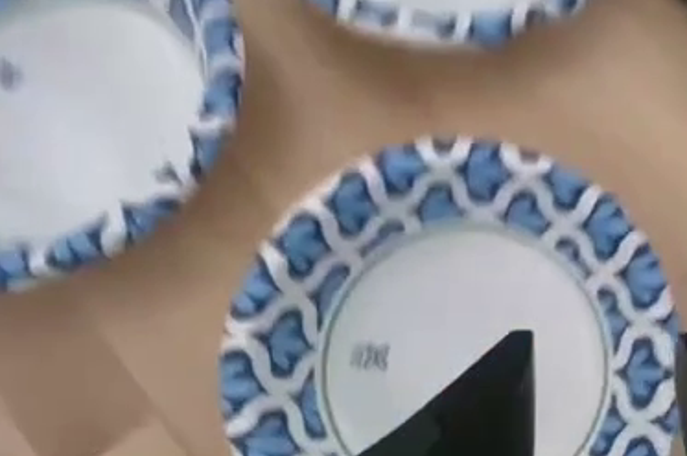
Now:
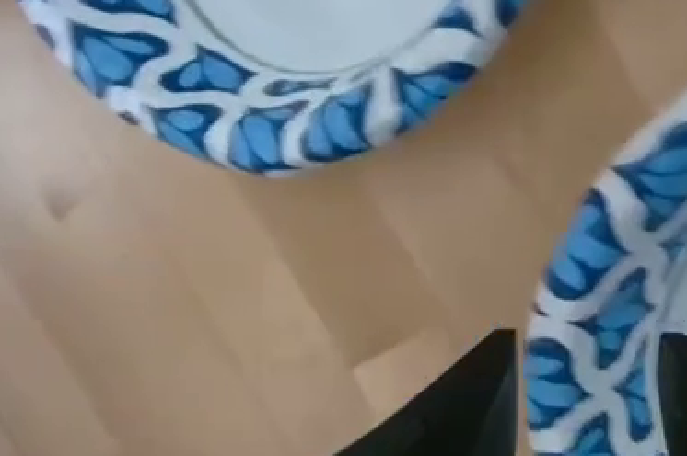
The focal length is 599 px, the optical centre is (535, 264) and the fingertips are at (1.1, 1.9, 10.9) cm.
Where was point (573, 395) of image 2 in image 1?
[254, 388]
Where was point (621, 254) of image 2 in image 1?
[279, 293]
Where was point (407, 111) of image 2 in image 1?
[134, 230]
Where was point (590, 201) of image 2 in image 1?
[254, 259]
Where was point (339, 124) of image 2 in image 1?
[80, 239]
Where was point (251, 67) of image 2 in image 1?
out of view
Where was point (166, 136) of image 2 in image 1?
out of view
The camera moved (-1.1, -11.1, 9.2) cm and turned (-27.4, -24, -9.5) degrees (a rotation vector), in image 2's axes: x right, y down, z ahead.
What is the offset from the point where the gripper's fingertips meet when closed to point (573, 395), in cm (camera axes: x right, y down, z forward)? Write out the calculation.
Same point in image 1: (254, 388)
Lens distortion: small
With the camera's turn undone = (254, 388) rotated by (27.4, 24, 9.5) degrees = (531, 69)
Parallax in y = 69 − 395 = -326 px
Pixels from centre = 69 − 264 = -195 px
Depth = (focal length × move down − pixels from centre × move ahead) / parallax = (599 × (-11.1) − (-195) × 9.2) / (-326) = (-6648.9 − (-1794)) / (-326) = -4854.9 / (-326) = 14.9 cm
Right of the camera = (x − centre x) × depth / focal length = (573 − 535) × 14.9 / 599 = 0.9 cm
Down from the camera = (y − centre y) × depth / focal length = (395 − 264) × 14.9 / 599 = 3.3 cm
From the fingertips = (right, down, depth) − fingertips = (0.9, 3.3, 14.9) − (1.1, 1.9, 10.9) = (-0.2, 1.4, 4.0) cm
Would closing now pinch that exact spot? no
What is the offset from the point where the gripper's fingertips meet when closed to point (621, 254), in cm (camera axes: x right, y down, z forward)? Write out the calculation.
Same point in image 1: (279, 293)
Lens distortion: small
With the camera's turn undone = (279, 293) rotated by (27.4, 24, 9.5) degrees = (559, -27)
Parallax in y = -27 − 254 = -281 px
Pixels from centre = -27 − 264 = -291 px
Depth = (focal length × move down − pixels from centre × move ahead) / parallax = (599 × (-11.1) − (-291) × 9.2) / (-281) = (-6648.9 − (-2677.2)) / (-281) = -3971.7 / (-281) = 14.1 cm
Right of the camera = (x − centre x) × depth / focal length = (621 − 535) × 14.1 / 599 = 2.0 cm
Down from the camera = (y − centre y) × depth / focal length = (254 − 264) × 14.1 / 599 = -0.2 cm
From the fingertips = (right, down, depth) − fingertips = (2.0, -0.2, 14.1) − (1.1, 1.9, 10.9) = (0.9, -2.1, 3.2) cm
Would closing now pinch that exact spot? no
